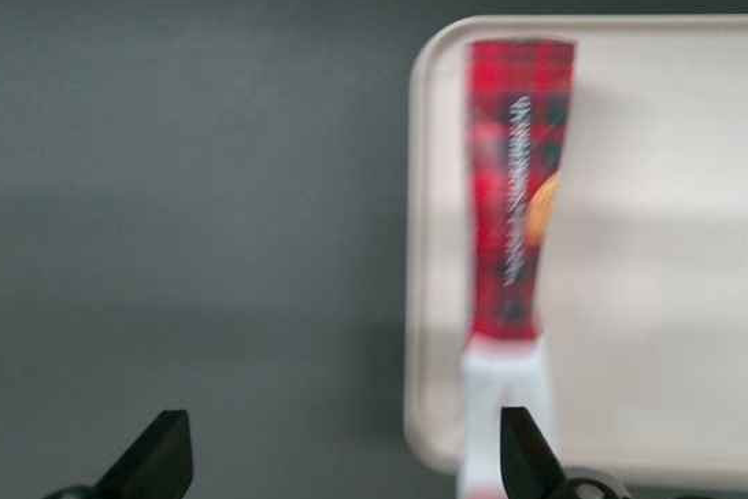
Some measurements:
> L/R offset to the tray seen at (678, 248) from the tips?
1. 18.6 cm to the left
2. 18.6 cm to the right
2
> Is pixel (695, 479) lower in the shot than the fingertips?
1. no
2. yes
2
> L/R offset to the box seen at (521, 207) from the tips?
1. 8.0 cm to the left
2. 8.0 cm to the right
2
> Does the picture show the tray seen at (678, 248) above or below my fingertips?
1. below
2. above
2
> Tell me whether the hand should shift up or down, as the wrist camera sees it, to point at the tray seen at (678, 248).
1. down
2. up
2
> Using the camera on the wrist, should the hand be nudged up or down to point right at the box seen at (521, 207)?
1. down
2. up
2
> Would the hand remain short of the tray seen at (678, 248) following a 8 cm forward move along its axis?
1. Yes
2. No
1
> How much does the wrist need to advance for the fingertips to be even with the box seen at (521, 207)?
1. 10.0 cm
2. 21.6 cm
1
